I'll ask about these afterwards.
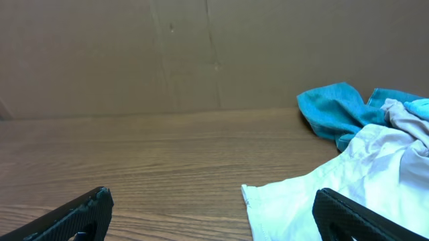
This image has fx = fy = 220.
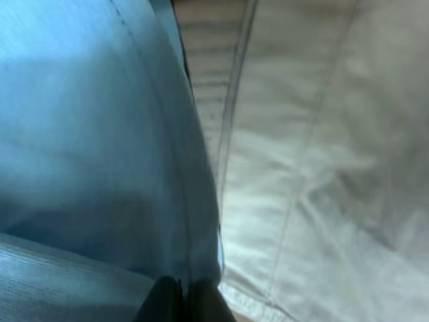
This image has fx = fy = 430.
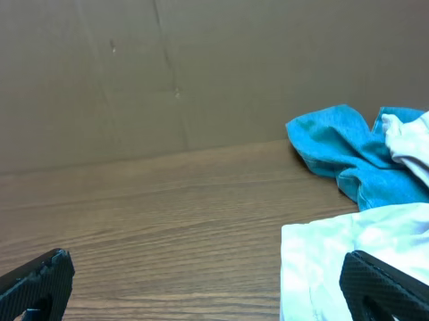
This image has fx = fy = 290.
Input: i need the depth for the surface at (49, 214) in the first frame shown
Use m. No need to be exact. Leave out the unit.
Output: 0.07
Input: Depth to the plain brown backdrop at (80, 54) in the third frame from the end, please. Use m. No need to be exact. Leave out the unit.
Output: 0.65
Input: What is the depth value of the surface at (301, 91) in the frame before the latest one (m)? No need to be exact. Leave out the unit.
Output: 0.15
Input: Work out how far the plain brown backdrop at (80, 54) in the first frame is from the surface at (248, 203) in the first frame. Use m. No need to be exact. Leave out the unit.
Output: 0.64
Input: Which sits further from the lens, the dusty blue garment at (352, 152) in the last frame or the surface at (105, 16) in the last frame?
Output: surface at (105, 16) in the last frame
